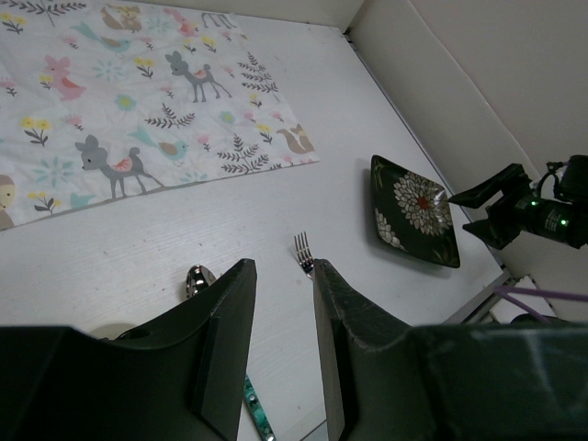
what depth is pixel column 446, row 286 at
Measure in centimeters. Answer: 63.3
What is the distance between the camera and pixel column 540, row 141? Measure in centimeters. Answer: 68.5
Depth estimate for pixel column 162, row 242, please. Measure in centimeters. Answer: 42.4
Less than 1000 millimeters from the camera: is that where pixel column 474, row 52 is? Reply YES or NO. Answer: YES
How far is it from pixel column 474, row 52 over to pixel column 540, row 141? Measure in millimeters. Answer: 226
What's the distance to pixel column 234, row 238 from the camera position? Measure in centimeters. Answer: 47.5
